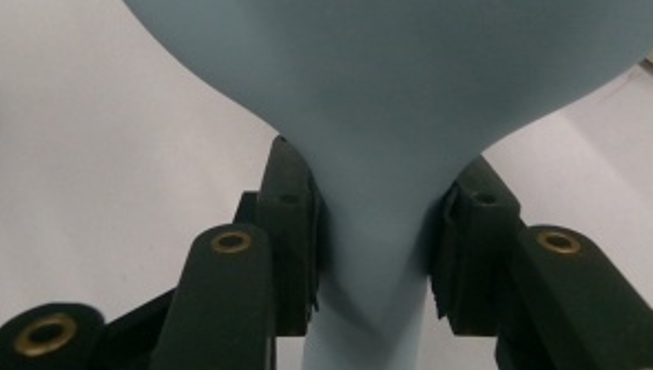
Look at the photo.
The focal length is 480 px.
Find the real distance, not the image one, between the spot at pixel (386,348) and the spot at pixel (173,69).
about 0.152 m

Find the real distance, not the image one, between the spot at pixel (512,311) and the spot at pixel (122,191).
about 0.151 m

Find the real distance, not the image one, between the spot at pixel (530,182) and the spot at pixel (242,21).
about 0.160 m

